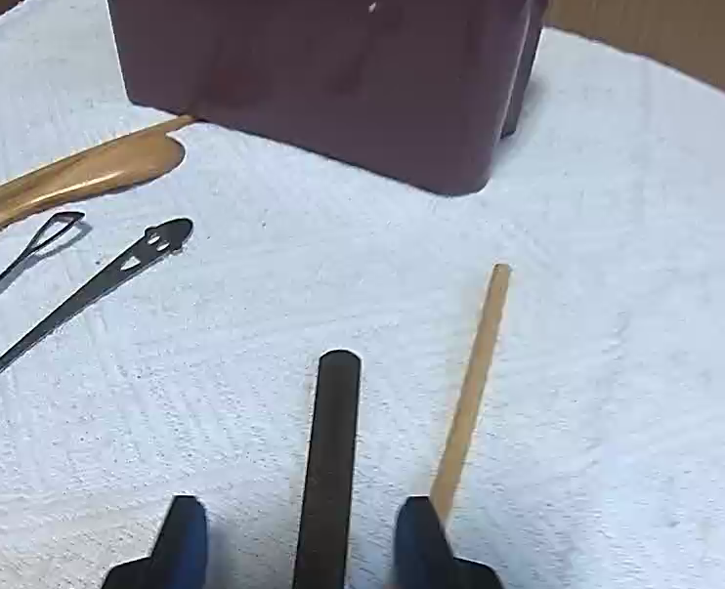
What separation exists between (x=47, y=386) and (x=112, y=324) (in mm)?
29

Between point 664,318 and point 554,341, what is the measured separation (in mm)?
47

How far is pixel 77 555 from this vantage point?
5.06 inches

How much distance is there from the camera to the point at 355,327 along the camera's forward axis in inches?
7.18

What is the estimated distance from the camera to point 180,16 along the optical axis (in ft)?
0.719

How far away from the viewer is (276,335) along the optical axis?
0.179 metres

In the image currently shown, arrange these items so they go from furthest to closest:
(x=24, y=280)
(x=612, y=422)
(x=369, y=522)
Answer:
(x=24, y=280) > (x=612, y=422) > (x=369, y=522)

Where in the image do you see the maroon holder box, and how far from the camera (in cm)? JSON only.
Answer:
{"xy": [325, 24], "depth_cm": 19.7}

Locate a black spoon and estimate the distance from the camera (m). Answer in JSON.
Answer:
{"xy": [328, 475], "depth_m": 0.147}

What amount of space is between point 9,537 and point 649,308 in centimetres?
21.2

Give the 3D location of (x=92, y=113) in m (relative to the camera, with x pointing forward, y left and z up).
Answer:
(0.265, 0.129, 0.092)

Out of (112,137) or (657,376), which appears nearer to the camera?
(657,376)

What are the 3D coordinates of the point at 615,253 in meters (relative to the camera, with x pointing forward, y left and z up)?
(0.211, -0.094, 0.017)

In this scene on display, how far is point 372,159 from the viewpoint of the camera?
230 mm

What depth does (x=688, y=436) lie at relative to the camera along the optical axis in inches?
6.31

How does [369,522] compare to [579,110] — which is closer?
[369,522]

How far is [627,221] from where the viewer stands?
0.225 m

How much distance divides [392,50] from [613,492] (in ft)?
0.506

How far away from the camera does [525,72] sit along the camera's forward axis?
0.763 ft
